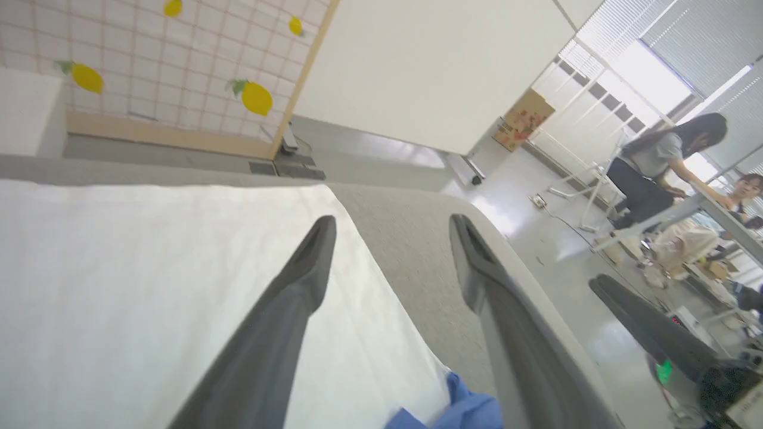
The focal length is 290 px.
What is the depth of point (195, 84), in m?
0.679
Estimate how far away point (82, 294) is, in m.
0.182
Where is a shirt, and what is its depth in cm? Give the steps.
Pixel: (647, 161)
Edge pixels: (649, 146), (661, 172)
Size in the image = sqrt((661 - 649)^2 + (172 - 146)^2) = 29 px
Actual size ≈ 19.7 cm
Depth = focal length * actual size / size in the image = 290 * 19.7 / 29 = 197.0 cm
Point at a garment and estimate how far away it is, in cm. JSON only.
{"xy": [473, 413], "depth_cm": 26.2}
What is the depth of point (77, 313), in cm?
17.4
